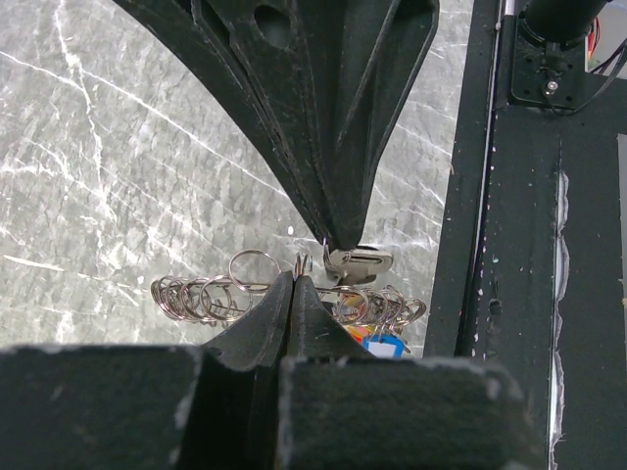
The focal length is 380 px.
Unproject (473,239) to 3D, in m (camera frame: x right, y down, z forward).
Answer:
(0.145, 0.002, 0.344)

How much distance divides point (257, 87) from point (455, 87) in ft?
1.20

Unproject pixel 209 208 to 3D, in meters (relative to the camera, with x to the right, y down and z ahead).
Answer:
(-0.098, -0.028, 0.364)

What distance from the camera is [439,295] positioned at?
1.082 feet

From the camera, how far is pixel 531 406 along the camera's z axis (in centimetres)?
29.3

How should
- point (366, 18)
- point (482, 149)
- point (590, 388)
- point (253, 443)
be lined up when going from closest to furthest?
point (253, 443) → point (366, 18) → point (590, 388) → point (482, 149)

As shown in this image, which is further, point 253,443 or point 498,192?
point 498,192

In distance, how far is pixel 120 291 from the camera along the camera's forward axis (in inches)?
13.46

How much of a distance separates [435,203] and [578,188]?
131 millimetres

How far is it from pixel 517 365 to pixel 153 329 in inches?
11.96

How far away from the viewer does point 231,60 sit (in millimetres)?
84

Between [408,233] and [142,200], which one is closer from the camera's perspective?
[408,233]

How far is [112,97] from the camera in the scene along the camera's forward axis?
0.41 meters

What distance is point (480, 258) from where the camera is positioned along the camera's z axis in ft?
1.10

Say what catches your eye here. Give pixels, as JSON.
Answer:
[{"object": "blue tag", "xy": [382, 345]}]

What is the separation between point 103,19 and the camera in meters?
0.45

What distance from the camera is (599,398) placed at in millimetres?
293

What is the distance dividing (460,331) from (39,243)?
0.39 m
